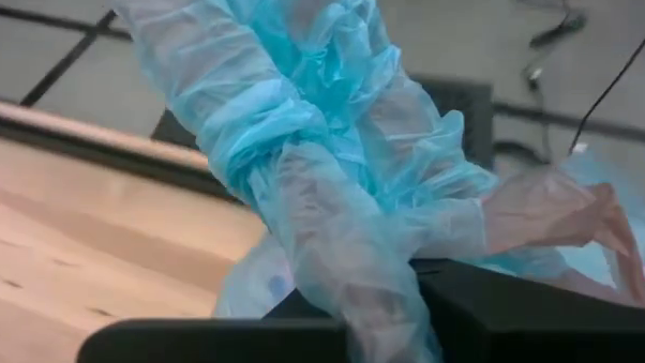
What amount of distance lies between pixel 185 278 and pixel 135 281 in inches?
1.76

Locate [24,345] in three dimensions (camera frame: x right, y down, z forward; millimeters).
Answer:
(-241, 133, 275)

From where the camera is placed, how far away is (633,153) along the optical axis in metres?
1.23

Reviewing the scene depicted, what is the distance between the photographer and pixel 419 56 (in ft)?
4.94

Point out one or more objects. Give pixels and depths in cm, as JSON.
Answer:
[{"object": "bag", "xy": [330, 194], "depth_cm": 8.3}]

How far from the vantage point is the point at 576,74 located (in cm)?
142.6

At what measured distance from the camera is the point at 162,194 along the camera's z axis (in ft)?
1.11

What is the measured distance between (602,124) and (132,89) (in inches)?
74.36

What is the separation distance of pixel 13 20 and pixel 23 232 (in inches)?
82.70

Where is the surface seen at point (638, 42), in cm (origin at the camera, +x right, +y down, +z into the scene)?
(137.2, -60.6, 150.9)

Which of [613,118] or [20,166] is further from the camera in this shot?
[613,118]

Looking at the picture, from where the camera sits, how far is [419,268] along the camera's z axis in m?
0.08

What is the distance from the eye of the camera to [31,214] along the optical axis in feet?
1.10

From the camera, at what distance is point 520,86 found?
140.2 cm

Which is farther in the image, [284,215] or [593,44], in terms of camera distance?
[593,44]

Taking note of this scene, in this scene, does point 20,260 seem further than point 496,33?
No

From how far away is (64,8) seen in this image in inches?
70.48

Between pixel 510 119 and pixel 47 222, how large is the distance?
1.42m
